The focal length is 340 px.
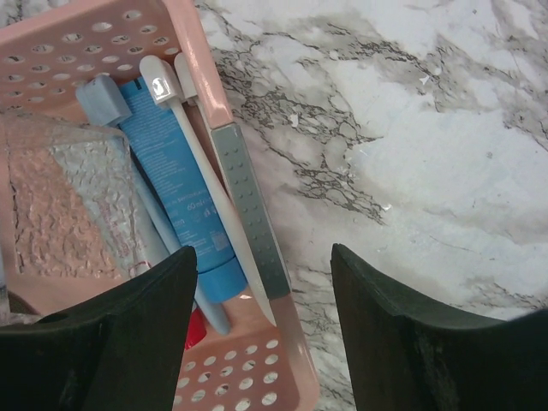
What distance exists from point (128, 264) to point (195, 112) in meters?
0.104

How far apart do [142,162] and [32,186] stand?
0.304 ft

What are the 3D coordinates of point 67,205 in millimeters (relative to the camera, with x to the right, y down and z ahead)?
(-139, -1, 221)

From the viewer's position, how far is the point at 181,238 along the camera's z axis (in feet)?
0.686

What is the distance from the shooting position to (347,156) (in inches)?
8.75

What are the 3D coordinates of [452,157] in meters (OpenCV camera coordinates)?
(0.116, -0.034, 0.220)

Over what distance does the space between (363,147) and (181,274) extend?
0.485 ft

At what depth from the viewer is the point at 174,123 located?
0.206 meters

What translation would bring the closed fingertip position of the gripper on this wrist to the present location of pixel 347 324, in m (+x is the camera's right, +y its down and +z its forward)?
(0.030, 0.021, -0.032)

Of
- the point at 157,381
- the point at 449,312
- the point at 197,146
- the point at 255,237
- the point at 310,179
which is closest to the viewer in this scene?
the point at 449,312

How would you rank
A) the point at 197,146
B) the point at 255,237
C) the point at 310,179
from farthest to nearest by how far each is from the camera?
the point at 310,179 → the point at 197,146 → the point at 255,237

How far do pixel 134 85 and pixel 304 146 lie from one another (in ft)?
0.374

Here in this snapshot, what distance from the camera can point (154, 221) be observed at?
0.213 meters

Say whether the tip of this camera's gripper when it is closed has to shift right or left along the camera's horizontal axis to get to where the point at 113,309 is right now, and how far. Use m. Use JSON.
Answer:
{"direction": "left", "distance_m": 0.033}

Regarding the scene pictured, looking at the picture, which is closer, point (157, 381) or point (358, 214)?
point (157, 381)

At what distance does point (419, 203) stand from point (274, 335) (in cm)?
13.4

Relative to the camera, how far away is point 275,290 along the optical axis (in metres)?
0.151

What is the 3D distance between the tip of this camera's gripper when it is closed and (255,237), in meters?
0.008

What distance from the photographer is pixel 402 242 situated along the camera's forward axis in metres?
0.231

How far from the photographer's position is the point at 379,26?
208mm

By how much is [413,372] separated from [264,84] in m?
0.194

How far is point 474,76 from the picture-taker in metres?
0.211

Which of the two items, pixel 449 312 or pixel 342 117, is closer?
pixel 449 312

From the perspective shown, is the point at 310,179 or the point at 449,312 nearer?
the point at 449,312

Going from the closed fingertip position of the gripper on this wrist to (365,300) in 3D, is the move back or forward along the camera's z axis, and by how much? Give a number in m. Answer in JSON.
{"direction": "back", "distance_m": 0.057}

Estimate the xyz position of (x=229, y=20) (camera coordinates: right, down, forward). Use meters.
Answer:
(-0.030, -0.119, 0.211)

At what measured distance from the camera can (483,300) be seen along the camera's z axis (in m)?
0.236
